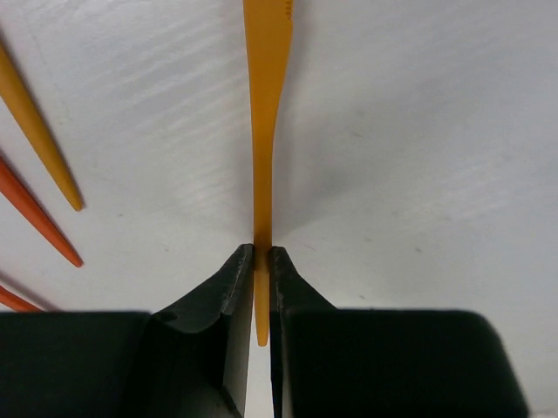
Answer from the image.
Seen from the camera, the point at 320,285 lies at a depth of 17.3 centimetres.
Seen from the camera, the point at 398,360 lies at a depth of 3.1 centimetres.
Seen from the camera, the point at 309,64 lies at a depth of 11.3 centimetres.
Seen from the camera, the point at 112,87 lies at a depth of 11.8 centimetres.
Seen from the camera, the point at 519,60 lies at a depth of 11.2 centimetres.
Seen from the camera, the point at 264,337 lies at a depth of 17.9 centimetres.
